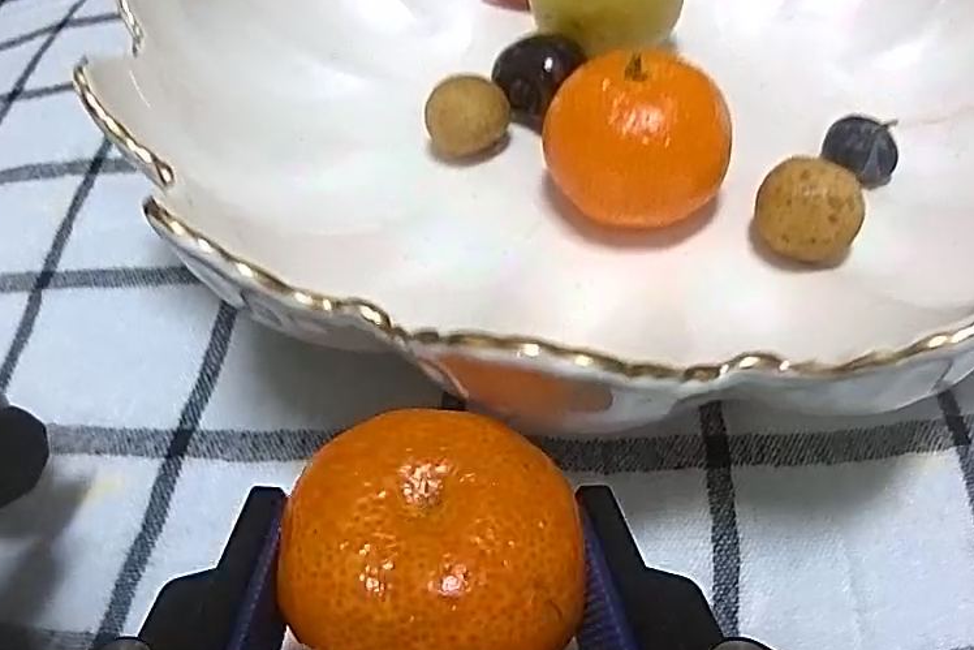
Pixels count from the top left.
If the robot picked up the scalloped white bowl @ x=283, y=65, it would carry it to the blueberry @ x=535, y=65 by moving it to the right in the frame.
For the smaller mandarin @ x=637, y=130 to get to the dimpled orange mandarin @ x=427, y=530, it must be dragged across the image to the left.
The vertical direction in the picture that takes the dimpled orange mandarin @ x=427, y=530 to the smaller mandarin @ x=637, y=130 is up.
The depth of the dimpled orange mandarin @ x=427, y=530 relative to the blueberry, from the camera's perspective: closer.
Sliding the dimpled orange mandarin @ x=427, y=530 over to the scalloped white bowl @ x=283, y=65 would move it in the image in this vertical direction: up.
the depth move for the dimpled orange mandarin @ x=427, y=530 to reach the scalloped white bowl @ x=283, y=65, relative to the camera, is farther
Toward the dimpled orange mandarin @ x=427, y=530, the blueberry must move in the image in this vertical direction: down.
